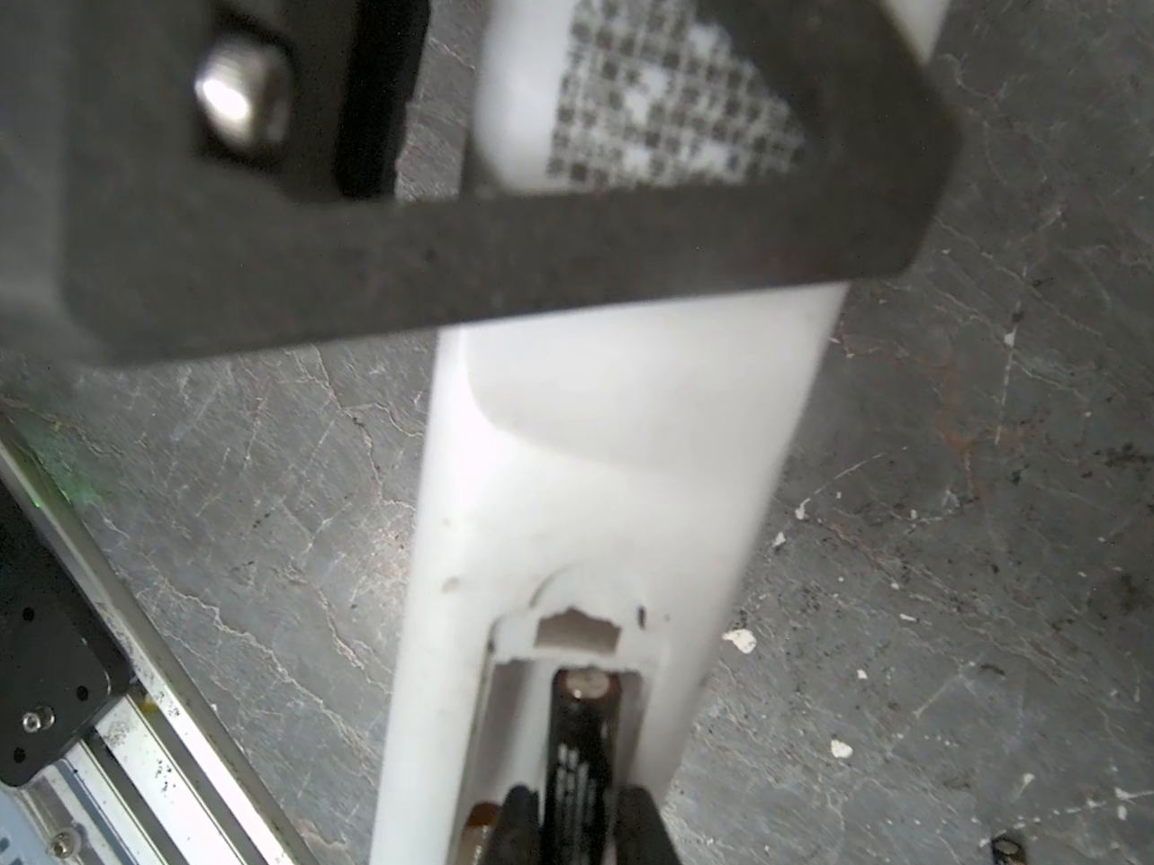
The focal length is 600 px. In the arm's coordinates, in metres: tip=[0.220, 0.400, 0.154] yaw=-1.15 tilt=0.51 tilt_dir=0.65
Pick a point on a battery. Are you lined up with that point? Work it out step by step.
Battery: at (585, 690)
Going straight down, the gripper lands at: (623, 618)
Gap right in the image ~ 0.003 m
Gap up in the image ~ 0.021 m (as if seen from straight overhead; perspective puts the point's pixel below the landing spot)
Image right, in the arm's axes = (cos(yaw), sin(yaw)) = (cos(-1.15), sin(-1.15)) = (0.408, -0.913)
Image up, in the arm's axes = (-sin(yaw), cos(yaw)) = (0.913, 0.408)
Move = gap right * image right + gap up * image up = 0.003 * (0.408, -0.913) + 0.021 * (0.913, 0.408) = (0.020, 0.006) m
Goal = tip + move = (0.220, 0.400) + (0.020, 0.006) = (0.240, 0.406) m
Length of the move = sqrt(0.020**2 + 0.006**2) = 0.021 m
Lined up (within 0.02 m)? 0.021 >= 0.02, so no
